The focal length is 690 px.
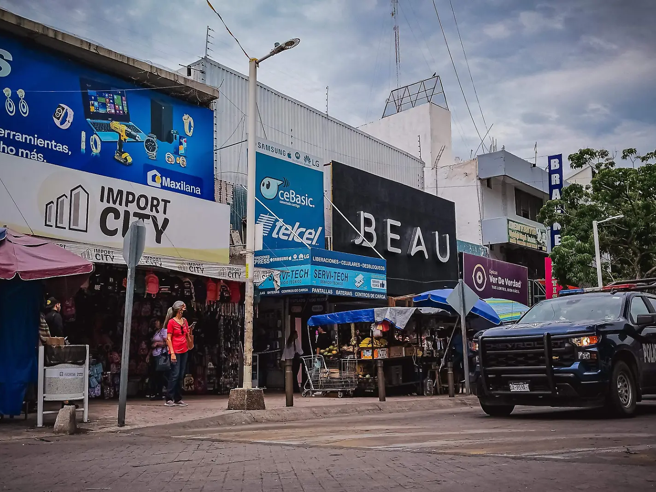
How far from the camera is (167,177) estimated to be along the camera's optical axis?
17914 millimetres

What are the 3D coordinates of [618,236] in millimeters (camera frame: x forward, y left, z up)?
(29896, -12529, 428)

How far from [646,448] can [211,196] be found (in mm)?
14265

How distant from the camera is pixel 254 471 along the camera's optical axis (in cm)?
581

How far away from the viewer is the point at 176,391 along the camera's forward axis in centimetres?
1375

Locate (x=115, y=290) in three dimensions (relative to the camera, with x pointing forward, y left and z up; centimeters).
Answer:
(1592, 493, -104)

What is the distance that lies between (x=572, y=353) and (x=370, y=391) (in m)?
9.53

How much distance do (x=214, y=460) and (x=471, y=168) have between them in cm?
3011

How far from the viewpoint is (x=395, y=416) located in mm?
12445

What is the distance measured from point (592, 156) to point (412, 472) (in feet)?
87.5

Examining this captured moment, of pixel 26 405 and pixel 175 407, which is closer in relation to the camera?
pixel 26 405

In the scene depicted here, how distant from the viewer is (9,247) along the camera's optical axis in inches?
393

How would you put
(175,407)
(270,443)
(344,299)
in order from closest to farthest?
(270,443)
(175,407)
(344,299)

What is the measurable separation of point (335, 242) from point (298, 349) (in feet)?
14.3

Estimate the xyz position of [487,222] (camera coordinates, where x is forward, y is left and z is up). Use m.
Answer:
(34.52, -7.96, 1.16)

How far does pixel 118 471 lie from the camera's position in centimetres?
595

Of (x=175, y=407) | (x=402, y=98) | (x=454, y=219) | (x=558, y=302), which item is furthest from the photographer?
(x=402, y=98)

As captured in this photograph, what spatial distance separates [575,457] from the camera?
6.22m

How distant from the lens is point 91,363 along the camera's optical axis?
15.1 meters

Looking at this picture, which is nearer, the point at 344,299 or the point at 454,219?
the point at 344,299

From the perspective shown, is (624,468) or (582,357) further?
(582,357)

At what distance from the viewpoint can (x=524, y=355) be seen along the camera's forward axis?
1000 centimetres

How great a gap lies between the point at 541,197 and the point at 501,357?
1258 inches
